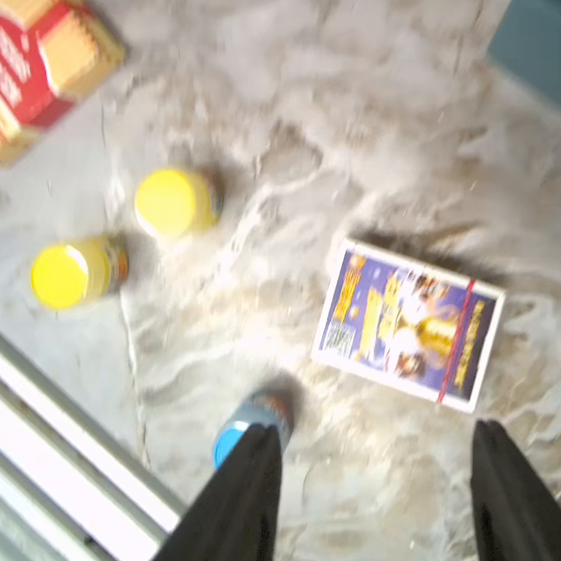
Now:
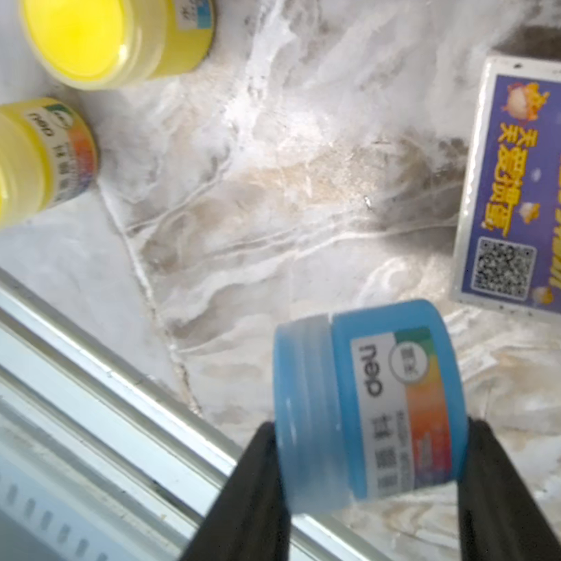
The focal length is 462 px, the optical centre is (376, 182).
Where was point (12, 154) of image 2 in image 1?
[93, 266]
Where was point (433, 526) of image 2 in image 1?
[305, 546]
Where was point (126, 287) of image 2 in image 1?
[117, 363]
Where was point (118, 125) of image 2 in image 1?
[146, 258]
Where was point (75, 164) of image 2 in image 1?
[117, 279]
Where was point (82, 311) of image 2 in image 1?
[76, 383]
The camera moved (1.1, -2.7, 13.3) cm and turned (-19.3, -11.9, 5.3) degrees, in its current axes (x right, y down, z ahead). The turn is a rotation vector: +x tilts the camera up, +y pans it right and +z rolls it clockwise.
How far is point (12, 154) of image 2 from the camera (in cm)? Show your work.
Same point in image 1: (93, 266)
Lens distortion: small
With the camera's turn undone = (93, 266) rotated by (19.3, 11.9, -5.3) degrees = (215, 127)
Parallax in x = 215 - 12 = 203 px
Pixels from centre = 215 - 376 = -161 px
Depth = (focal length * move right - pixels from centre * move ahead) / parallax = (462 * 1.1 - (-161) * 13.3) / 203 = (508.2 - (-2141.3)) / 203 = 2649.5 / 203 = 13.1 cm
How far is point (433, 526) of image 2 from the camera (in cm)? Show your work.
Same point in image 1: (305, 546)
Lens distortion: small, but non-square pixels can throw off triangulation
Depth ~ 17.2 cm
